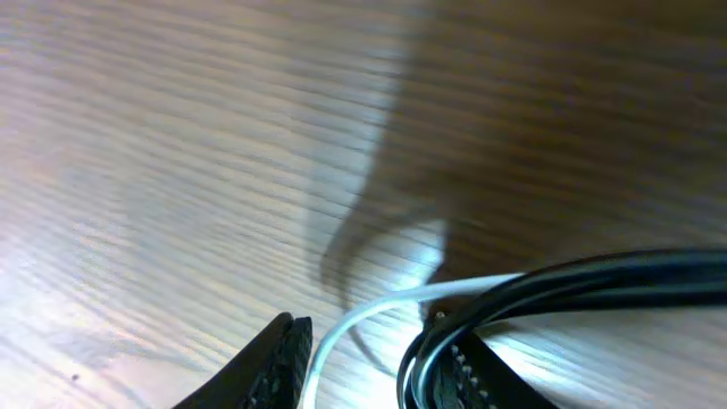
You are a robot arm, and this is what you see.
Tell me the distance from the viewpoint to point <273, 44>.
about 3.1 inches

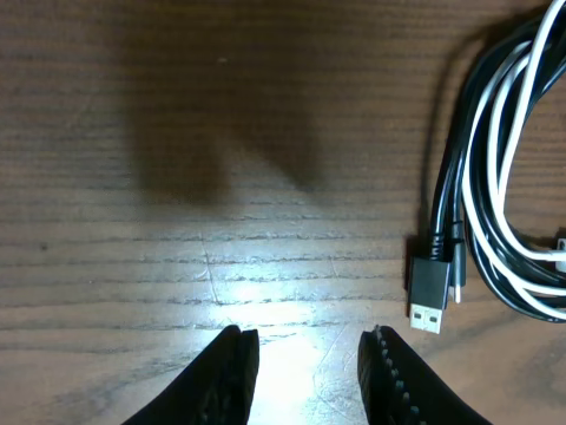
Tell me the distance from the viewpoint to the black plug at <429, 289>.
about 5.6 inches

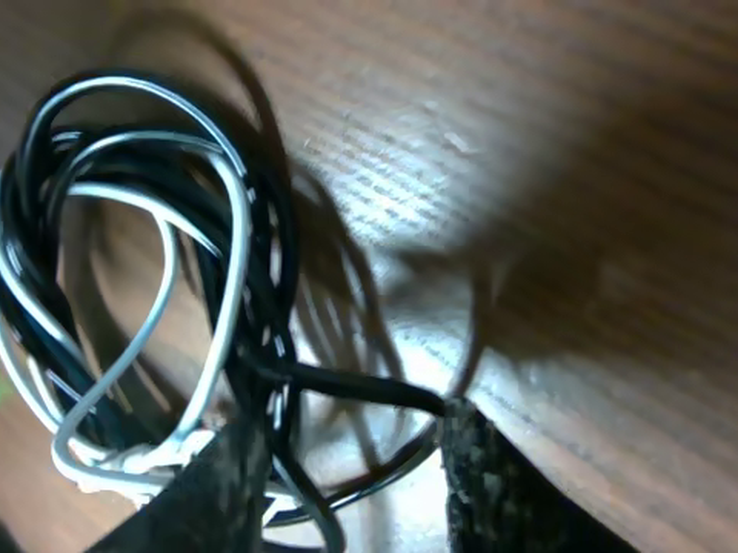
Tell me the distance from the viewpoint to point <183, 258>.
about 5.3 inches

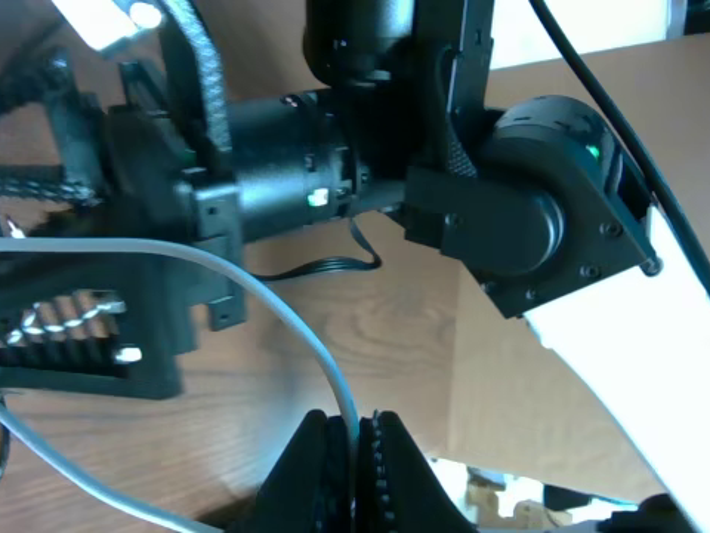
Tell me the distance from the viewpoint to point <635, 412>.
about 8.0 inches

